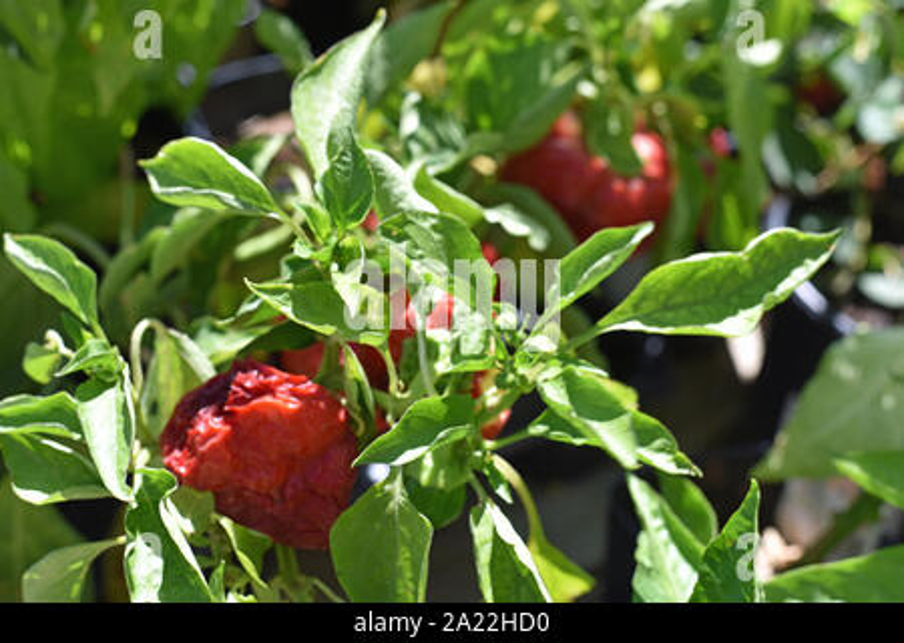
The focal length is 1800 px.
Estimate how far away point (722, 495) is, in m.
0.858
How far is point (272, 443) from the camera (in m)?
0.662
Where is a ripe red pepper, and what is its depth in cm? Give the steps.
Position in the image: (266, 451)
Endpoints: (183, 398), (346, 505)
Size in pixels = √((346 − 183)² + (505 − 398)²) = 195 px
Physical size ≈ 7.1 cm
Depth = focal length × physical size ÷ size in pixels = 1800 × 7.1 ÷ 195 = 65.5 cm
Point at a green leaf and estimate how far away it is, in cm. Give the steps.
Position in the image: (722, 288)
Endpoints: (597, 330), (834, 244)
Size in pixels = √((834 − 597)² + (330 − 244)²) = 252 px
Physical size ≈ 8.8 cm
Depth = focal length × physical size ÷ size in pixels = 1800 × 8.8 ÷ 252 = 62.9 cm
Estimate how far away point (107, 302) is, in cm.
77.2
